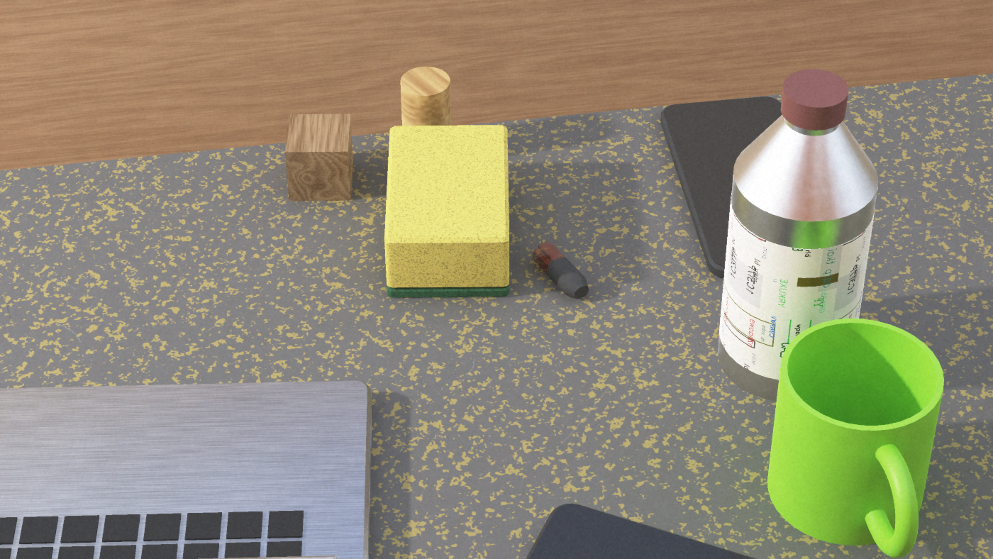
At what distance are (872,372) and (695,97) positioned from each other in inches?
27.56

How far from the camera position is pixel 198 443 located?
3.398 ft

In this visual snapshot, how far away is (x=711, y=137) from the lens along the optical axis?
1.222 meters

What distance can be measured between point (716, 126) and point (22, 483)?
1.474 feet

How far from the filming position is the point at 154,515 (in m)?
0.999

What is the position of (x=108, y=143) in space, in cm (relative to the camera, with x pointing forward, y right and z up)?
(163.7, -29.5, 10.3)

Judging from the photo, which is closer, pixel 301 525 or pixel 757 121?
pixel 301 525

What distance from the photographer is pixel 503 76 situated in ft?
5.424

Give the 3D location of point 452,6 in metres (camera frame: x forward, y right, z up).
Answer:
(1.604, -0.033, 0.204)

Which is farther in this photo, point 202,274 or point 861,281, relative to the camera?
point 202,274

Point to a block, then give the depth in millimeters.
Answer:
[319, 157], 1174 millimeters

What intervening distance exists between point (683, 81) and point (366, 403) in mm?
697

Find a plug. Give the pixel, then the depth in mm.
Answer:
(561,270), 1131 mm

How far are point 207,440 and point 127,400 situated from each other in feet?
0.166

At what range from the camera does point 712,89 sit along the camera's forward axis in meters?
1.694

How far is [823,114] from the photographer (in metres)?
0.979

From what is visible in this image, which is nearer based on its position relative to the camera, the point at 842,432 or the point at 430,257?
the point at 842,432

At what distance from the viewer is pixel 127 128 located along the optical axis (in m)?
1.630

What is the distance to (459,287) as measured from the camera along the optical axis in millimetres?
1129
